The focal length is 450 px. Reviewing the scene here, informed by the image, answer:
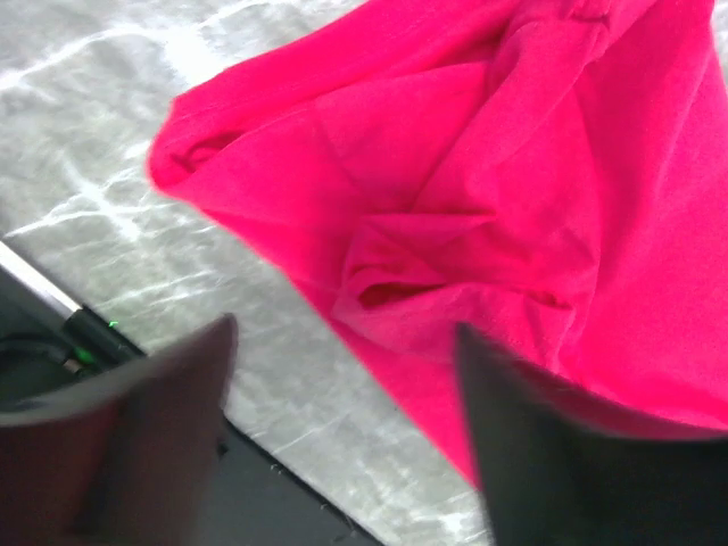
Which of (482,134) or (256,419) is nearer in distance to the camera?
(482,134)

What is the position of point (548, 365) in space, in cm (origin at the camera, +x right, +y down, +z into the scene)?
(9.1, 4.4, 21.6)

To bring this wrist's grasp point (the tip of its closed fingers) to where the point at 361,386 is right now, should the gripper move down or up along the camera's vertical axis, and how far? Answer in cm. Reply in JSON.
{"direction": "down", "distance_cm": 4.5}

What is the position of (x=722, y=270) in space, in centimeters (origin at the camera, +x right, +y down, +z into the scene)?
(17.1, -0.3, 20.9)

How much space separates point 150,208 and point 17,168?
0.06 m

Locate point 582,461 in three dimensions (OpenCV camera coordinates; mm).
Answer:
(31, 26, 61)

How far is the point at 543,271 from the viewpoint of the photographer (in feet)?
0.67

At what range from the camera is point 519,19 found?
0.17 m

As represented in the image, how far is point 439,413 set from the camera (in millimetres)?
257

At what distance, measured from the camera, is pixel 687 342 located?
22.4 centimetres

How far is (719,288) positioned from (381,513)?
0.780 feet

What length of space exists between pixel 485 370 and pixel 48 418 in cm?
8.9

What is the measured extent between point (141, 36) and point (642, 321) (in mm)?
262

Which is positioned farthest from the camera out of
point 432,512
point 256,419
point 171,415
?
point 432,512

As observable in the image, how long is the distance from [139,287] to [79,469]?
6.92 inches

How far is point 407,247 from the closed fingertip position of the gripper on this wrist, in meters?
0.07

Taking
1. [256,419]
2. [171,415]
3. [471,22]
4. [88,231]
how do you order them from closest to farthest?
[171,415], [471,22], [88,231], [256,419]

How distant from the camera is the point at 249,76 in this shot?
0.594ft

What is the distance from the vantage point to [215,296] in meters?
0.23

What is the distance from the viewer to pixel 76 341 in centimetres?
23.6

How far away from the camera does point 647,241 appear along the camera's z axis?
0.20m

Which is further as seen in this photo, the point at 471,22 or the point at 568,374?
the point at 568,374

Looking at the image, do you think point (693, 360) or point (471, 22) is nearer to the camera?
point (471, 22)

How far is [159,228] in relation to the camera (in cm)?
21.3

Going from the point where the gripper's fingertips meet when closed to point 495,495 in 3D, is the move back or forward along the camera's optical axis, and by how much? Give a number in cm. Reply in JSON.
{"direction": "back", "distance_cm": 4.7}

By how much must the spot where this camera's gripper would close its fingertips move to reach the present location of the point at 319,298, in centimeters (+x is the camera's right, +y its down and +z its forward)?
(-1.6, -0.6, 7.8)

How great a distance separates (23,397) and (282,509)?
169 mm
